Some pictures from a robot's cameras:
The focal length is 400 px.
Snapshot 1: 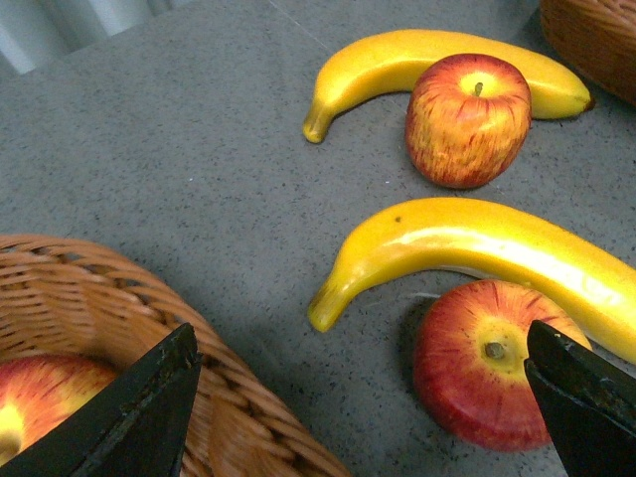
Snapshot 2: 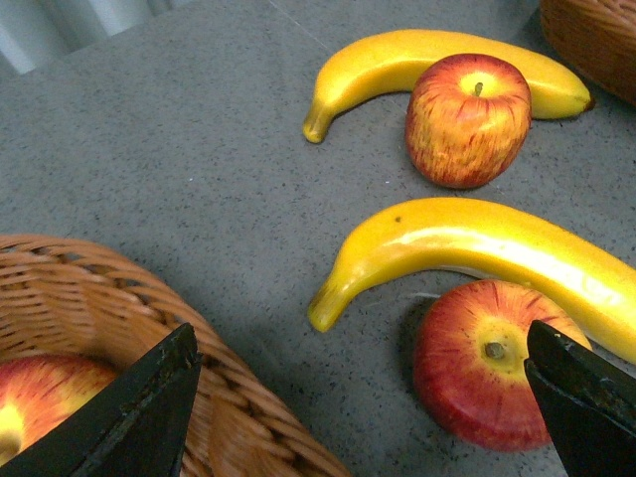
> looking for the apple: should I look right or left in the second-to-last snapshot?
right
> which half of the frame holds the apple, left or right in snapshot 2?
right
